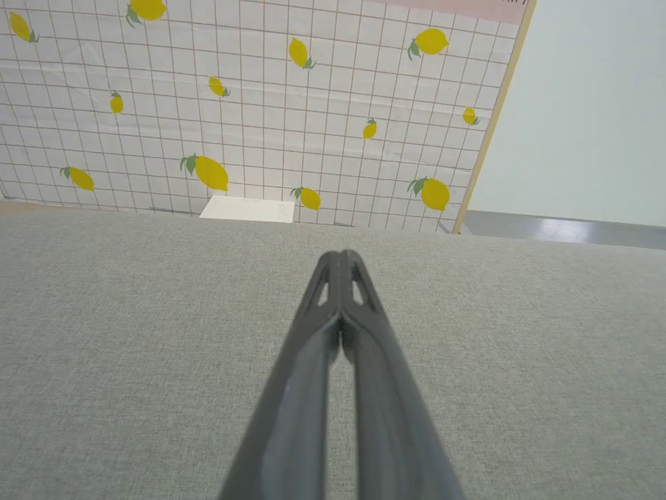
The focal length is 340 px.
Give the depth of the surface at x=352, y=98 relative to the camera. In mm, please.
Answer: It's roughly 777 millimetres from the lens.
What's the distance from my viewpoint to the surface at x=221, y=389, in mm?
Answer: About 216 millimetres.
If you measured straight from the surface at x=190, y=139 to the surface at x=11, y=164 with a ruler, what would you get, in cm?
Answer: Somewhere around 49.8 centimetres.
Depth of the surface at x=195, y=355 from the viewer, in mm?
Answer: It's about 235 millimetres away.
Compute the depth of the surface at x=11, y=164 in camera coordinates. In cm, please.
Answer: Its depth is about 84.1 centimetres.
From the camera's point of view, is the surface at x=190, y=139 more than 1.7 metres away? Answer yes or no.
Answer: no
